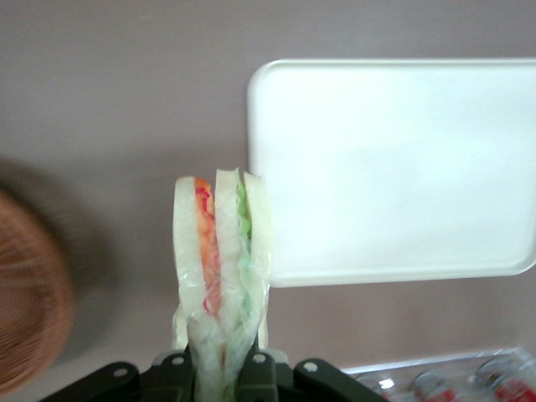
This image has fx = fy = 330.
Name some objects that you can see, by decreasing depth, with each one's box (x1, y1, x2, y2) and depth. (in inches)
- clear plastic container: [343, 347, 536, 402], 18.3 in
- bottle with red label: [477, 358, 536, 402], 17.8 in
- white tray: [248, 59, 536, 286], 15.3 in
- brown wicker basket: [0, 189, 75, 396], 14.7 in

